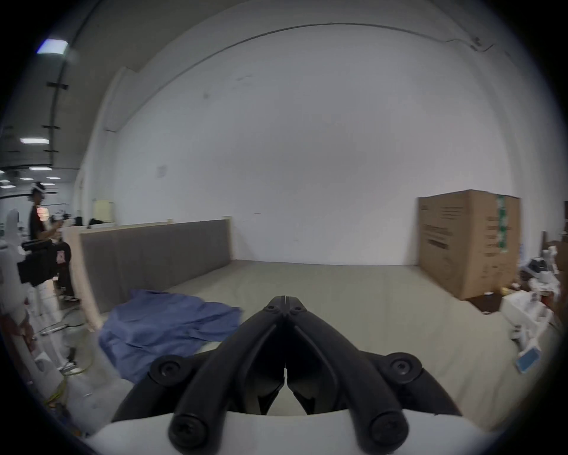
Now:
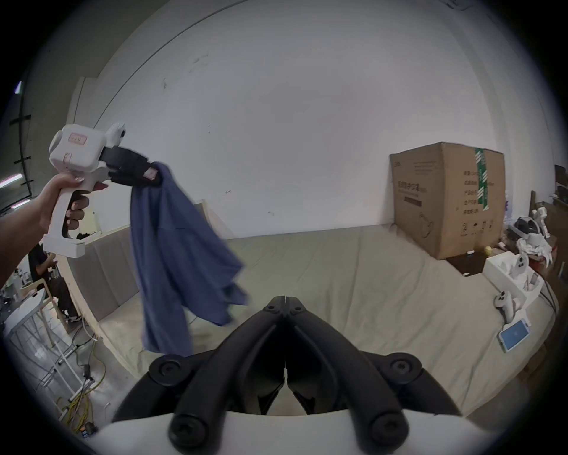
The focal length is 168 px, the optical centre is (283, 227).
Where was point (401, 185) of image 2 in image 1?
[427, 228]
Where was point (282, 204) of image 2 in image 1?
[310, 234]
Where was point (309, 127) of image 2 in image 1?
[346, 163]
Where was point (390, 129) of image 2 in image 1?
[420, 173]
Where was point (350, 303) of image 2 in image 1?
[384, 337]
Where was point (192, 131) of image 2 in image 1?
[230, 146]
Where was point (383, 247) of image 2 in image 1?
[408, 286]
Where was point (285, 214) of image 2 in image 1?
[311, 245]
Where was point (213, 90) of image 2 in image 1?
[256, 110]
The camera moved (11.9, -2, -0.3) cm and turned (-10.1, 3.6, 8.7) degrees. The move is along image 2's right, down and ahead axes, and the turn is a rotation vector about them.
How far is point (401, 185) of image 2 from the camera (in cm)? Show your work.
Match in image 1: (427, 228)
Lens distortion: too large to triangulate
Depth by eye ≈ 87.6 cm
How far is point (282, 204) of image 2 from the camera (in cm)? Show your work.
Match in image 1: (310, 234)
Lens distortion: small
With the camera's turn undone = (310, 234) rotated by (10.1, -3.6, -8.7) degrees = (298, 201)
Parallax in x = 298 − 282 = 16 px
Pixels from centre = 298 − 283 = 15 px
Depth = (focal length × move right − pixels from centre × move ahead) ÷ parallax = (168 × 11.9 − 15 × (-0.3)) ÷ 16 = (1999.2 − (-4.5)) ÷ 16 = 2003.7 ÷ 16 = 125.2 cm
